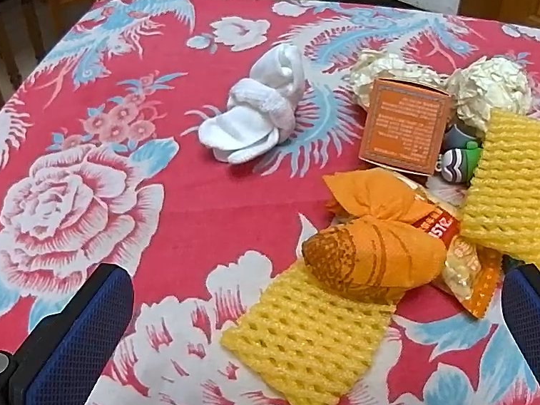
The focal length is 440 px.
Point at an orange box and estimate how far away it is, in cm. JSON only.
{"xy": [403, 134], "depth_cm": 24.7}
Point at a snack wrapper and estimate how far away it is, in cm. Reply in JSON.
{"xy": [466, 265], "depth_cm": 20.5}
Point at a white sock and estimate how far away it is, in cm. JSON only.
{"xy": [260, 109], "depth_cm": 26.9}
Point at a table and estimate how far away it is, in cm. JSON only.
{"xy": [60, 223], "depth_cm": 22.1}
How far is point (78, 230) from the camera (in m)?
0.220
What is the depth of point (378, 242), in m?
0.185
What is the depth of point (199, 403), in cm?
15.8
